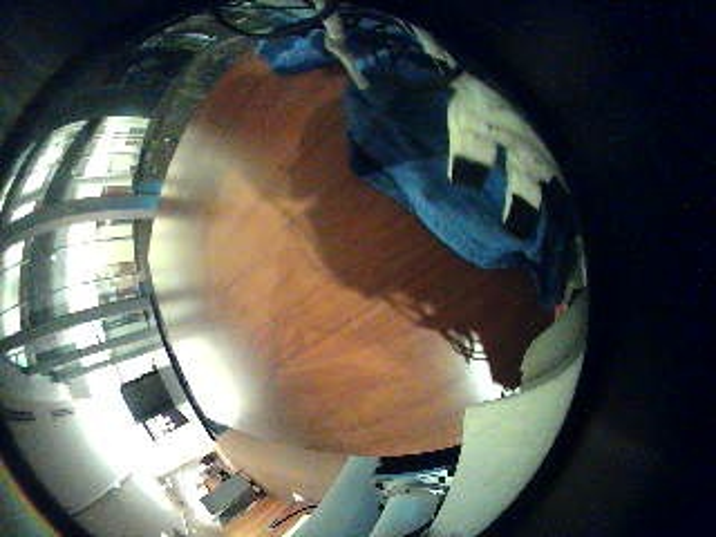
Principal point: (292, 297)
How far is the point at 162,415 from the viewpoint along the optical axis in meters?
3.275

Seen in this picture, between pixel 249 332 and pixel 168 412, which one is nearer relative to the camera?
pixel 249 332

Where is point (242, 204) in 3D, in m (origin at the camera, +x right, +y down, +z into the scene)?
(-0.047, -0.090, 0.146)

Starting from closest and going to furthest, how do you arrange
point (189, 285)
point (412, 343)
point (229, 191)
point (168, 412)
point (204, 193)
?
1. point (412, 343)
2. point (229, 191)
3. point (204, 193)
4. point (189, 285)
5. point (168, 412)

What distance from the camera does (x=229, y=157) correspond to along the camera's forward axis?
0.147 m

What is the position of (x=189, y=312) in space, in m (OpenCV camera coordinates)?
(-0.192, 0.027, 0.285)

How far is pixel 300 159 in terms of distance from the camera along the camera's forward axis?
0.101 m

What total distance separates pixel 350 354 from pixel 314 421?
3.67 inches

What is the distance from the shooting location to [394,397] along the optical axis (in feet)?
0.306

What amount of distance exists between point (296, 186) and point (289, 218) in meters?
0.024

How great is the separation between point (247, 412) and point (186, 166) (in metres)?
0.435

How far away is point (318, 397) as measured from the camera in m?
0.133

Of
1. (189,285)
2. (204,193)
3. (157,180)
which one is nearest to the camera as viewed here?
(204,193)

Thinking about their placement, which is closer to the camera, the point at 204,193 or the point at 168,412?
the point at 204,193

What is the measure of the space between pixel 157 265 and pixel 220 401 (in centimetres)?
41.3

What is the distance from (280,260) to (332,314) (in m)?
0.058

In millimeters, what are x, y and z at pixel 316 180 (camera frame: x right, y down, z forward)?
(17, -80, 99)

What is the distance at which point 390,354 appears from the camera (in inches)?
3.64

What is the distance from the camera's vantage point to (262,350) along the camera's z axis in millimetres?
166

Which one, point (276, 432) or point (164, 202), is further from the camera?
point (164, 202)

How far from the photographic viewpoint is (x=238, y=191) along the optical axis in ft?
0.479

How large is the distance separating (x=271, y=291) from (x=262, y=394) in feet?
0.436

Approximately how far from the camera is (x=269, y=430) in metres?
0.201
